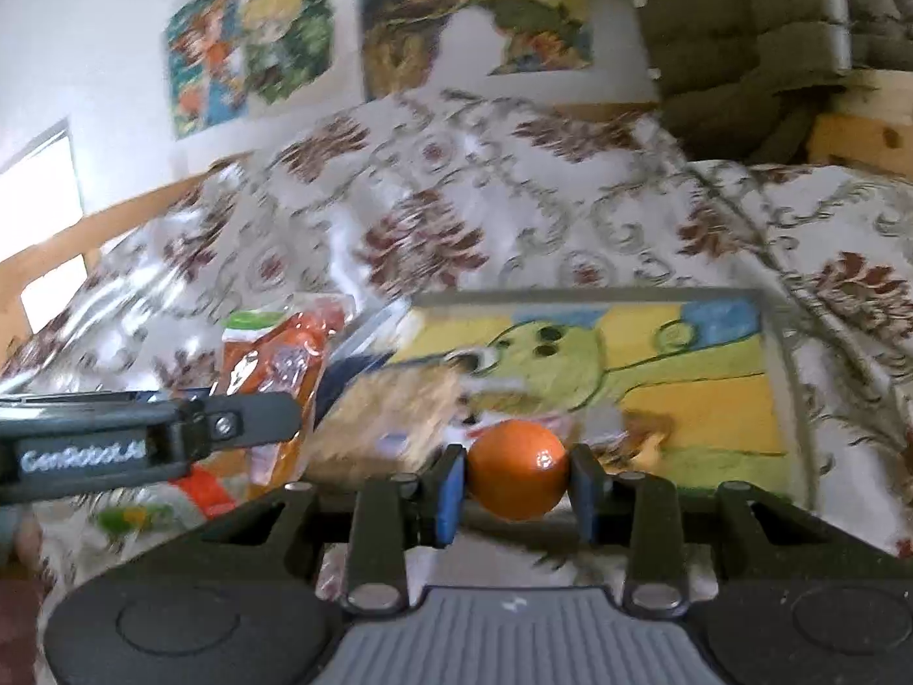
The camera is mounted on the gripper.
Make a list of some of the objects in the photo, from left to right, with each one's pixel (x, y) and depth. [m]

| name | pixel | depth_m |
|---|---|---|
| clear plastic package | [387, 420] | 0.259 |
| rectangular cartoon tray | [697, 388] | 0.323 |

